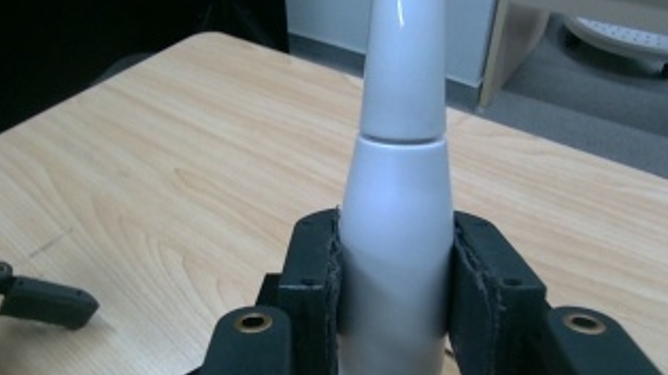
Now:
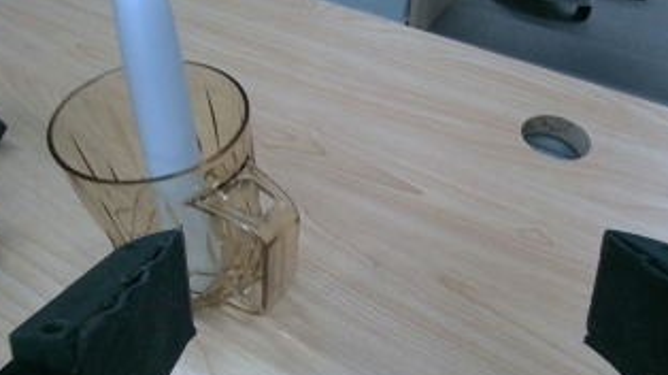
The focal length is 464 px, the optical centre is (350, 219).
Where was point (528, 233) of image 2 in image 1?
out of view
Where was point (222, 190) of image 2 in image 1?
out of view
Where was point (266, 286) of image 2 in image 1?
out of view
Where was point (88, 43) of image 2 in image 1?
[188, 168]
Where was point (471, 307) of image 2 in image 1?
out of view
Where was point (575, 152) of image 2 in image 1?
out of view
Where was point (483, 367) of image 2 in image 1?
out of view
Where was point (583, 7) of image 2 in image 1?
out of view
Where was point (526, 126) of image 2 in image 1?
out of view
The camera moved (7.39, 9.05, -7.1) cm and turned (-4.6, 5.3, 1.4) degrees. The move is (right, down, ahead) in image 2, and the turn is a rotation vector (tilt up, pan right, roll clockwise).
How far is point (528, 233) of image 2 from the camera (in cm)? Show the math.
In image 1: out of view, so can't triangulate
Estimated depth ≈ 28.0 cm
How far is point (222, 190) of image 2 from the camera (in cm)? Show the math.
In image 1: out of view, so can't triangulate
Estimated depth ≈ 18.1 cm
